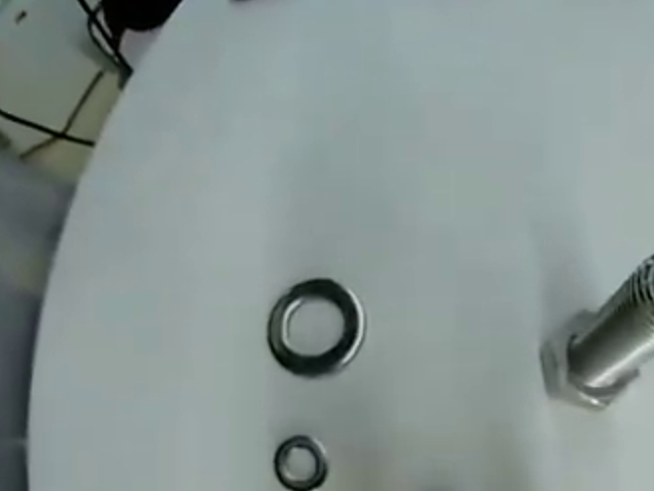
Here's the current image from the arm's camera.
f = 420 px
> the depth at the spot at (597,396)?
About 3.9 in.
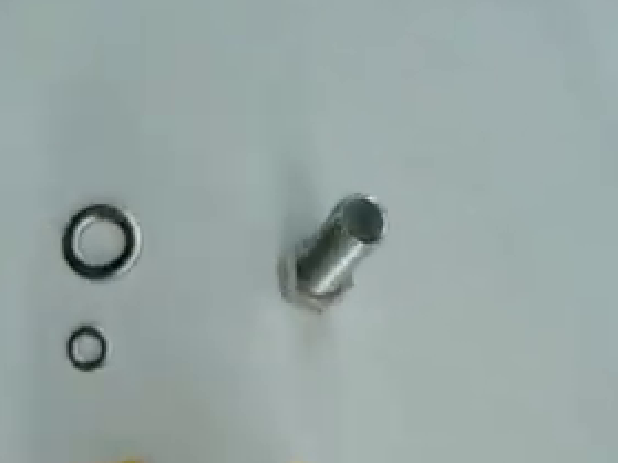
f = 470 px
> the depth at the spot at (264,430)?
About 7.0 in.
